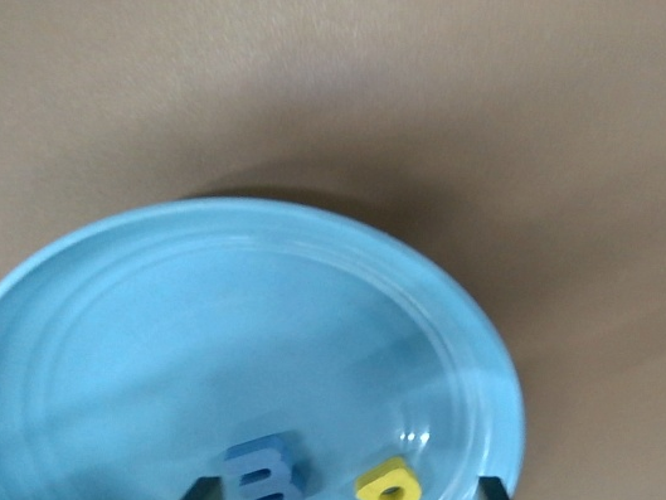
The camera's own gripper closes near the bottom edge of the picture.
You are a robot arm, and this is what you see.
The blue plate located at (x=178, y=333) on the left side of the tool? Yes
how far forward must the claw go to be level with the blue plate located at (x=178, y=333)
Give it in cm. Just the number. 1.1
